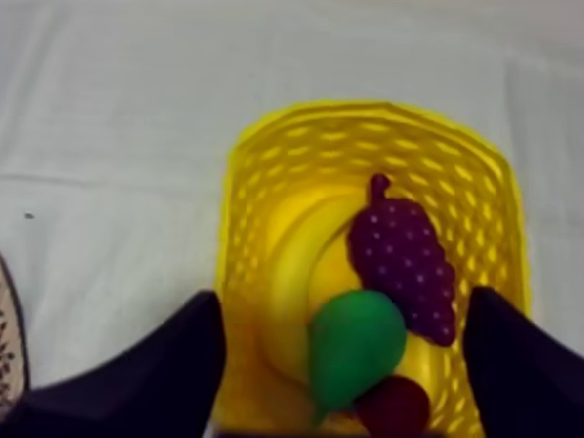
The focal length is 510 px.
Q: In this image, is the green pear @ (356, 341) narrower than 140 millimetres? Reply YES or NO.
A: YES
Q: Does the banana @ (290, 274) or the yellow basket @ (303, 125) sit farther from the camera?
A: The banana
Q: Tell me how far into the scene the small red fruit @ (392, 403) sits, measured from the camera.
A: 298 millimetres
